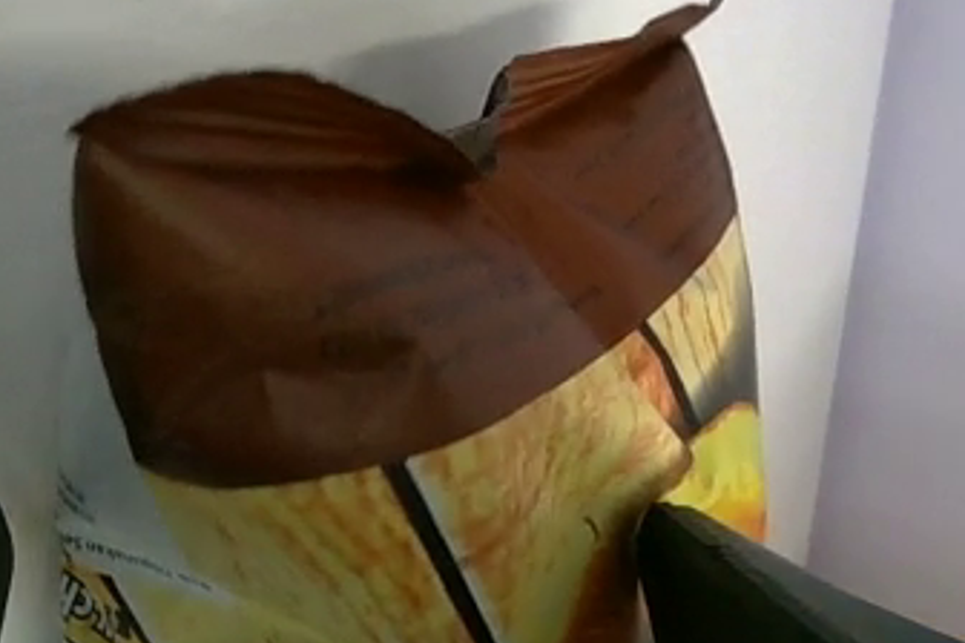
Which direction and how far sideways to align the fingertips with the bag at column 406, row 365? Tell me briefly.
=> Just about 9 mm right.
